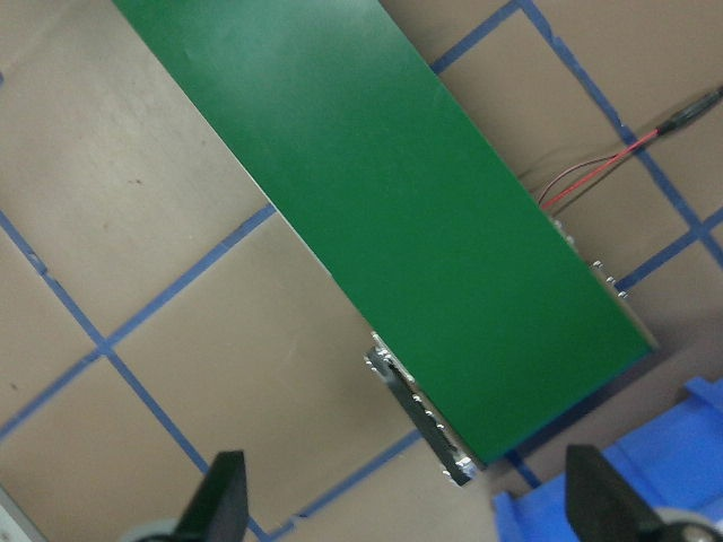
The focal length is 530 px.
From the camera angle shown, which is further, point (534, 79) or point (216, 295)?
point (216, 295)

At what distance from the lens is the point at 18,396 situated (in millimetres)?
510

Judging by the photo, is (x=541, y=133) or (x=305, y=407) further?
(x=305, y=407)

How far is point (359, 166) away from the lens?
377 millimetres

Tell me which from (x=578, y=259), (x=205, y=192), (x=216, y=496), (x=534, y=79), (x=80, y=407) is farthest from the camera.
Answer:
(x=80, y=407)

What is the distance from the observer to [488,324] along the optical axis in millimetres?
381

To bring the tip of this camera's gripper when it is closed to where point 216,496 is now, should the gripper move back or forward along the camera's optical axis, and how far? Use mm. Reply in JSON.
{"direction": "back", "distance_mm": 40}

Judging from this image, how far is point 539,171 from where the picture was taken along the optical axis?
432mm

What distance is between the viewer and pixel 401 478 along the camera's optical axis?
478 mm

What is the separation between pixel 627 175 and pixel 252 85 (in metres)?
0.30

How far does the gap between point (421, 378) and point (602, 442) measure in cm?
18.7

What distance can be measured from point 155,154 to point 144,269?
105 mm

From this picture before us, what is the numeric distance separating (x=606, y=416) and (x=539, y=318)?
141mm

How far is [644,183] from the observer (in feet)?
1.39

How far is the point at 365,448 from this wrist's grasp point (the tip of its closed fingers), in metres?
0.34

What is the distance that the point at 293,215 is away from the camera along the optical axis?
38.5cm

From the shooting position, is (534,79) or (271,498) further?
(271,498)

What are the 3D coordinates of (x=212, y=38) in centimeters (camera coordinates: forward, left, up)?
(37.7, 10.8, 16.7)

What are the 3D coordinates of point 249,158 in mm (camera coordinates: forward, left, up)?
(383, 84, 82)

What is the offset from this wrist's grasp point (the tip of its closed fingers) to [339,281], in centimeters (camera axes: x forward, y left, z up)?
(22.6, 3.0, 5.0)

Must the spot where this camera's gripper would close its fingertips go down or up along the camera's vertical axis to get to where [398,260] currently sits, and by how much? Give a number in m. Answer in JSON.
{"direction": "up", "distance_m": 0.065}

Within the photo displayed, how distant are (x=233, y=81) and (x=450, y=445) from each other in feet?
1.03

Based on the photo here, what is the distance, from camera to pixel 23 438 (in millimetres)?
515

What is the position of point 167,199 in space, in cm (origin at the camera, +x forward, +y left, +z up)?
(47.0, 17.5, 6.4)

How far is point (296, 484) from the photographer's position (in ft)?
1.61

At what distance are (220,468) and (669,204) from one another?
419 mm

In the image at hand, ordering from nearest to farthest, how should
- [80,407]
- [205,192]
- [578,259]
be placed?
[578,259]
[205,192]
[80,407]
